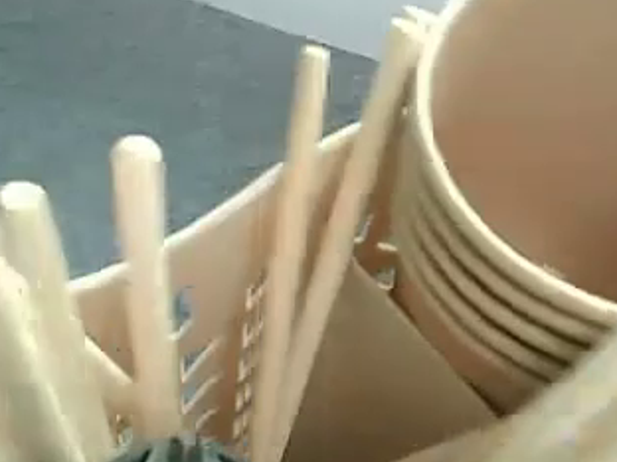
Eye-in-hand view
> How far is the point at (246, 101) located from the point at (230, 151)? I need it in mm. Roughly is fine.
42
> In three-dimensional space, how far apart are the point at (95, 93) and the point at (323, 26)? I need it in mm. Roughly is fine.
170
> I'm wondering how far the point at (202, 115) is from the point at (169, 113). I need it in mm. Roughly is fine.
19
> What's the distance from my viewpoint to the point at (169, 113)? I need it in mm. Roughly is fine.
504
> Depth of the point at (202, 115) from the viewer? I need it in mm. Roughly is fine.
505
> the point at (323, 26) vs the point at (230, 151), which is further away
point at (323, 26)
> What distance separates the point at (246, 101) from the camera? I need it in mm. Roughly is fine.
516
